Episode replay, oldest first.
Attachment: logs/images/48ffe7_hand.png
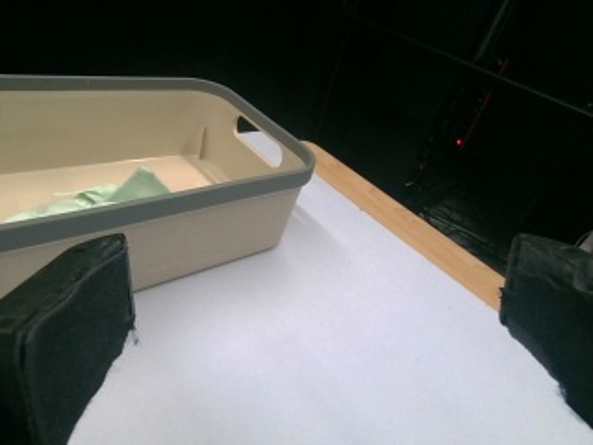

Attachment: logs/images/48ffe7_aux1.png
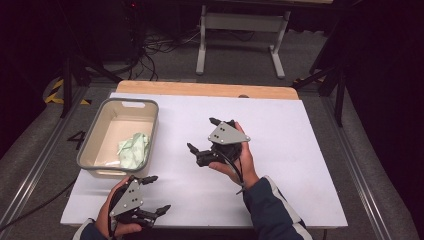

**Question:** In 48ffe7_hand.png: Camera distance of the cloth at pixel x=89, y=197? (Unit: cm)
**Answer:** 31.6 cm

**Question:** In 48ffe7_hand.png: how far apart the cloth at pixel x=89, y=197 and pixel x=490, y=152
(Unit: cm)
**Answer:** 180.1 cm

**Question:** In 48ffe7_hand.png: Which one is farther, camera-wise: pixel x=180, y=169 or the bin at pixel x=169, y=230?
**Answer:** Pixel x=180, y=169

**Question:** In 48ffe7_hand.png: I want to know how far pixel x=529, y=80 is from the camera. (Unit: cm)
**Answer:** 149.8 cm

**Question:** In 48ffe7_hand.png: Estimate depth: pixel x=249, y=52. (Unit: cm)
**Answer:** 117.8 cm

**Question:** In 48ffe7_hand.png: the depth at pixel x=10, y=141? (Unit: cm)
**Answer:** 34.1 cm

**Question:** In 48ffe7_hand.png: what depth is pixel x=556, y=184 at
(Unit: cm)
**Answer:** 149.9 cm

